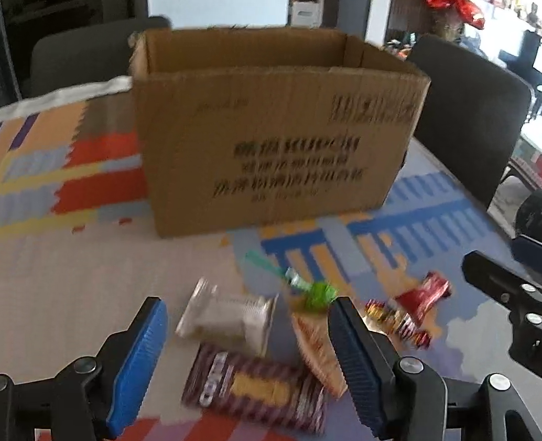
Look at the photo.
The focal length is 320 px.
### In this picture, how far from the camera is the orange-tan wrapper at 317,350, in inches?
7.0 inches.

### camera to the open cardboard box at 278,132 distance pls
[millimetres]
225 millimetres.

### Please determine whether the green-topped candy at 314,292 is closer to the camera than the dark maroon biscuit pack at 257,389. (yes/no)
No.

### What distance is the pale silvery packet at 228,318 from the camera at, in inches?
7.9 inches.

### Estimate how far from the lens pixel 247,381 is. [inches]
7.4 inches.

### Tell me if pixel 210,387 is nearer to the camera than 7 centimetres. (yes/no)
No.

